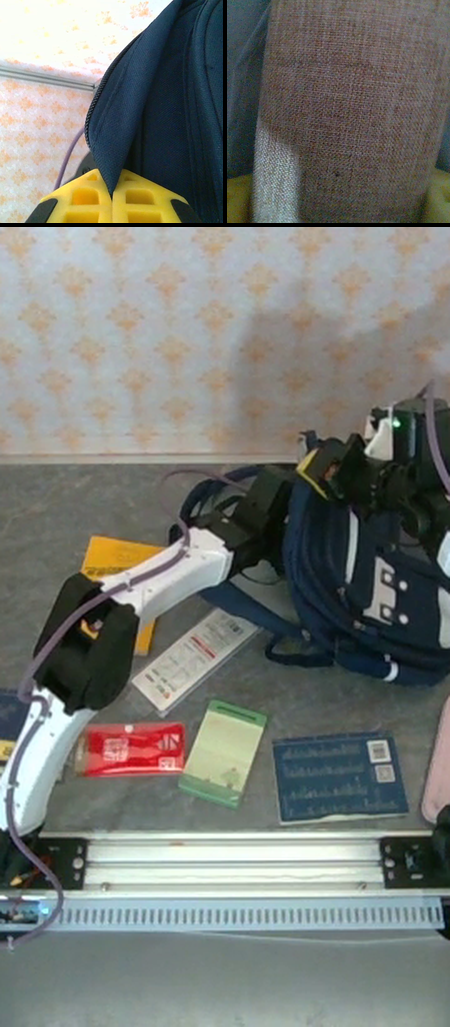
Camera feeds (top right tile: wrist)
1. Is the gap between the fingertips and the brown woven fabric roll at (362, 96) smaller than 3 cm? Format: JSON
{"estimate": false}
